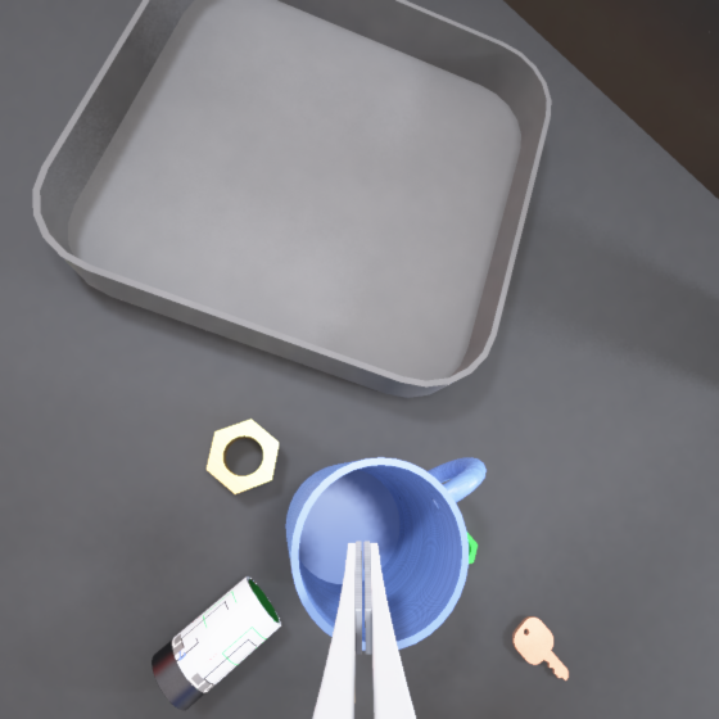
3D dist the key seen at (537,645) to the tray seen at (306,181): 35.5 cm
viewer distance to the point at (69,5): 36.0 cm
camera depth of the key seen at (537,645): 30.5 cm
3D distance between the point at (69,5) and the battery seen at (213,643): 45.4 cm
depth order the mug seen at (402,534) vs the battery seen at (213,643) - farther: the mug
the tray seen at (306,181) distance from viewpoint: 35.5 cm
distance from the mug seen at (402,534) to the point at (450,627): 6.7 cm
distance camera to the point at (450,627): 30.2 cm
